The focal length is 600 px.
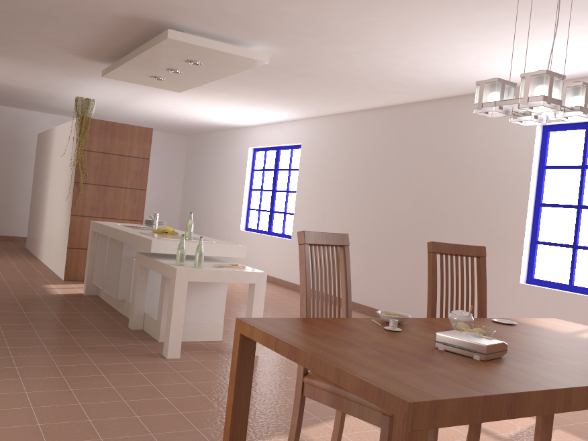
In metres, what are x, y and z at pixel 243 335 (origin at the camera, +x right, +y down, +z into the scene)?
(-0.18, 0.40, 2.09)

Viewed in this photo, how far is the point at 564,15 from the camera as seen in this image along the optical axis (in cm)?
366

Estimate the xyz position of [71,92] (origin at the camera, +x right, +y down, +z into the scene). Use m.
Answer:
(-3.23, -1.85, 8.54)

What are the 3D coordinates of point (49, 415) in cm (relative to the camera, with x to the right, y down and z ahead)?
(-121, 97, 294)

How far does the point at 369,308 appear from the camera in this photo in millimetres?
7110

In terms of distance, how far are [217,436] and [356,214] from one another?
4.85 m

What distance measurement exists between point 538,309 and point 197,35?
12.2 feet

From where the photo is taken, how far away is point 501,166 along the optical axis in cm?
565

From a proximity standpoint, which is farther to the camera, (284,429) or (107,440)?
(284,429)

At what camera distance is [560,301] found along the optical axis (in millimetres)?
5035

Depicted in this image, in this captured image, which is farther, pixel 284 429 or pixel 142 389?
pixel 142 389

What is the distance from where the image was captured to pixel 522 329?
8.40 feet

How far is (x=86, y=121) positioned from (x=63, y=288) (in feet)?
6.70

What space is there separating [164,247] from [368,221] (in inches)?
129

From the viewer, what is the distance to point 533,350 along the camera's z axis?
6.97ft

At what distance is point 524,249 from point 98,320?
12.6ft

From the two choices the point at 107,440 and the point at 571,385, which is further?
the point at 107,440

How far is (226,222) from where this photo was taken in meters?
10.7

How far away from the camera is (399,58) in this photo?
16.3 feet

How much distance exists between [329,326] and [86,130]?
19.0ft

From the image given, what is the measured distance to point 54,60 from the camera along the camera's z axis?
641 centimetres

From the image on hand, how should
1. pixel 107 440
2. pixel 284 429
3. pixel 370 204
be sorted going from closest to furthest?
pixel 107 440
pixel 284 429
pixel 370 204

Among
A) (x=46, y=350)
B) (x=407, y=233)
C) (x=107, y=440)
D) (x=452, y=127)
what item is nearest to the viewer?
(x=107, y=440)
